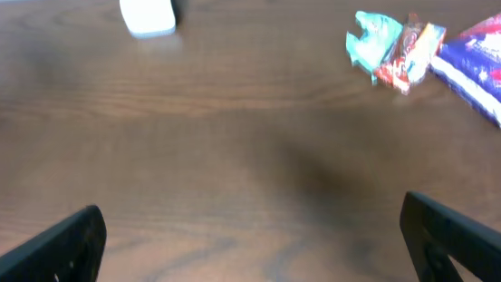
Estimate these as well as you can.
Measured from the fingertips, the teal packet is 15.8 inches away.
